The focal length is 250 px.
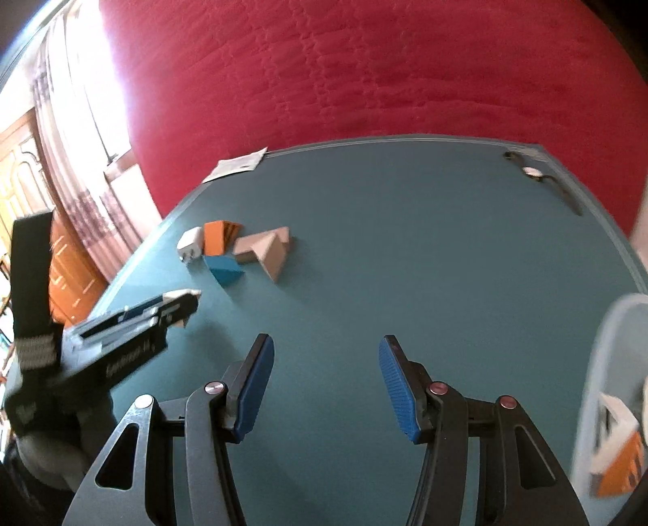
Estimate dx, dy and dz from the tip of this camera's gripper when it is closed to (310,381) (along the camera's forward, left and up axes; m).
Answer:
(0.023, 0.011, -0.031)

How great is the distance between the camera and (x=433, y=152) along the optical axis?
0.350 meters

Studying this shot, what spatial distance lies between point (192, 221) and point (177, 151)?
423 millimetres

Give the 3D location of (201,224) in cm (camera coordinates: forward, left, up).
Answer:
(34.8, 19.1, 7.9)

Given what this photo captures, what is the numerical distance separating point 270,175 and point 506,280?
39.2 cm

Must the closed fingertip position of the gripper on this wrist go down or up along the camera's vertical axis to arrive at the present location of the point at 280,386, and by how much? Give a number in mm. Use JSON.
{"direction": "down", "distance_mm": 37}

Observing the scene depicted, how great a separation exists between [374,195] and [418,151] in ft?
0.531

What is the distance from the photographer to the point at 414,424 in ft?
0.211

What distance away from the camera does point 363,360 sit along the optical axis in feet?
0.507

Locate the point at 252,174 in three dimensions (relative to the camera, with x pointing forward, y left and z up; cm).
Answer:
(44.6, 14.2, 19.7)

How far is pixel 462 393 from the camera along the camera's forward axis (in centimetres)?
12.1

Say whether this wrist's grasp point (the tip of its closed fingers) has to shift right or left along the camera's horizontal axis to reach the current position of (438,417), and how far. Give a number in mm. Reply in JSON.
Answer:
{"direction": "right", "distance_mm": 34}

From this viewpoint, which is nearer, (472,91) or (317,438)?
(317,438)

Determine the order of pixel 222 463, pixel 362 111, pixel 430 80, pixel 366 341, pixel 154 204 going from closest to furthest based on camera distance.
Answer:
pixel 222 463 → pixel 366 341 → pixel 430 80 → pixel 362 111 → pixel 154 204

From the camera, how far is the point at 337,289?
0.200m

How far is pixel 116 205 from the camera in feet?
4.275

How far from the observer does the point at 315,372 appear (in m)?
0.155

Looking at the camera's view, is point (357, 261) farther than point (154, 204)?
No

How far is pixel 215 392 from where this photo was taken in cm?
7.3

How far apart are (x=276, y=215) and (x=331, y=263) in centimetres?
12.3

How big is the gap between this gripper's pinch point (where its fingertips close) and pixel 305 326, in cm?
5.6

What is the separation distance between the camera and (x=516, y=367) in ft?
0.391

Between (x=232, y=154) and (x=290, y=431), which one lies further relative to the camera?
(x=232, y=154)

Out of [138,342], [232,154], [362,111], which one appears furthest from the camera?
[232,154]

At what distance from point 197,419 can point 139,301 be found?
11.06 inches

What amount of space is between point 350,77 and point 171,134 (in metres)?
0.534

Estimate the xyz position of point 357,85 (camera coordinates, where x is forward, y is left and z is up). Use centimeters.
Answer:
(39.5, -6.4, 38.1)
